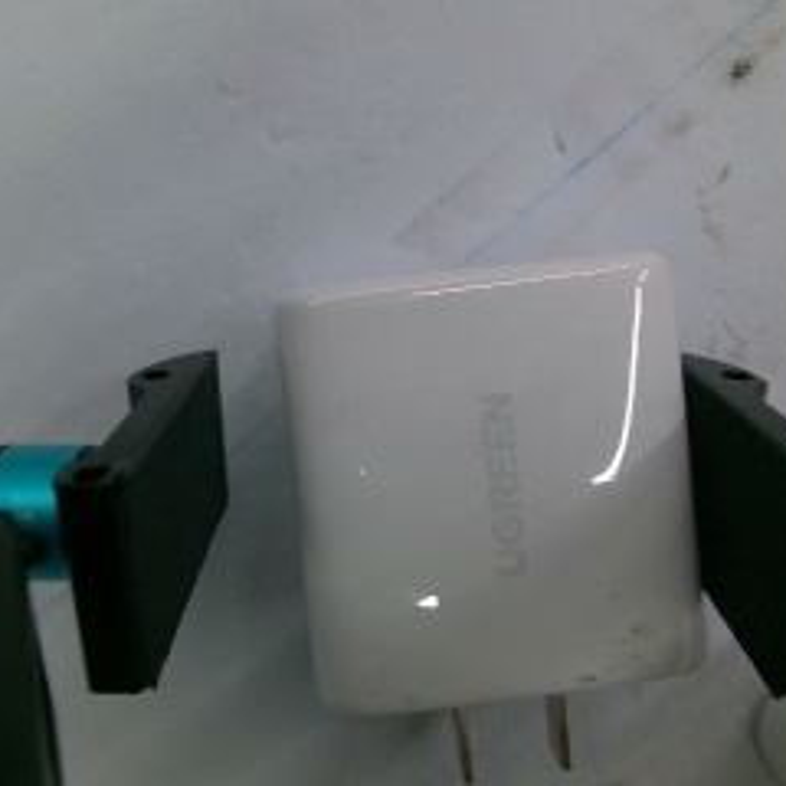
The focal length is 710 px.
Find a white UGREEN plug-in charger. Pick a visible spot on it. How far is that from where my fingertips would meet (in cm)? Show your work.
Where the fingertips would meet: pixel (434, 440), depth ≈ 11.4 cm
White UGREEN plug-in charger: pixel (486, 381), depth ≈ 8.0 cm
Forward = object depth − fingertip depth = 8.0 − 11.4 = -3.4 cm
Right of the fingertips ≈ 0.3 cm
Down from the fingertips ≈ -0.9 cm
Straight-line distance = √(forward² + right² + down²) = √((-3.4)² + 0.3² + (-0.9)²) = 3.5 cm
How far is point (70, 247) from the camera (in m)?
0.103
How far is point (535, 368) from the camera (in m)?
0.080
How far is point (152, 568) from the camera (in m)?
0.071
